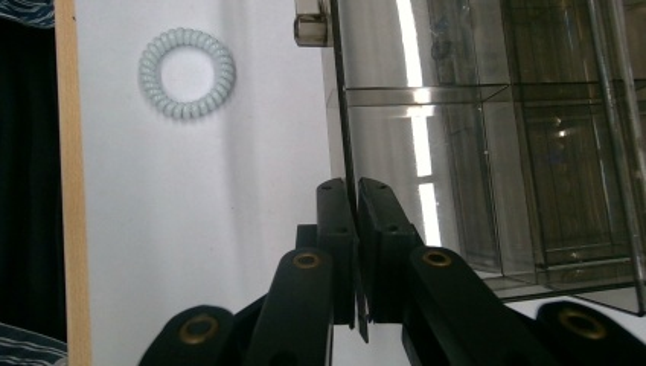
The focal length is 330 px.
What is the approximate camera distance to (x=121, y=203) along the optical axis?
0.606 feet

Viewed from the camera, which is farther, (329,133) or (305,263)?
(329,133)

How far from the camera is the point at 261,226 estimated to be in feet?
0.632

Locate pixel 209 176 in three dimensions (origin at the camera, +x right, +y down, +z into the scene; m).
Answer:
(-0.065, -0.004, 0.192)

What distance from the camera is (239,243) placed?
19.0 cm

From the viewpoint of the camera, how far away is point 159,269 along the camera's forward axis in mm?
184

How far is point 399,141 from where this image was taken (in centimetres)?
20.6

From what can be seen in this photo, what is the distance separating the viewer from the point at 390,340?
195 millimetres

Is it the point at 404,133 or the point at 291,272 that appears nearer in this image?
the point at 291,272

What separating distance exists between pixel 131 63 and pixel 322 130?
118 millimetres

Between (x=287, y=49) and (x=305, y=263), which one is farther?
(x=287, y=49)

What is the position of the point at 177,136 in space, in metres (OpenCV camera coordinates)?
(-0.084, -0.027, 0.191)

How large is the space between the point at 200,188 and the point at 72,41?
115 mm

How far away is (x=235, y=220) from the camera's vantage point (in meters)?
0.191

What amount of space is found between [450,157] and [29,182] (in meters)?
0.262

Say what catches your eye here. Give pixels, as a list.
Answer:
- lid [346, 115]

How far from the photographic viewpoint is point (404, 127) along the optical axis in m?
0.208

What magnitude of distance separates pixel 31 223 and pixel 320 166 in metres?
0.183
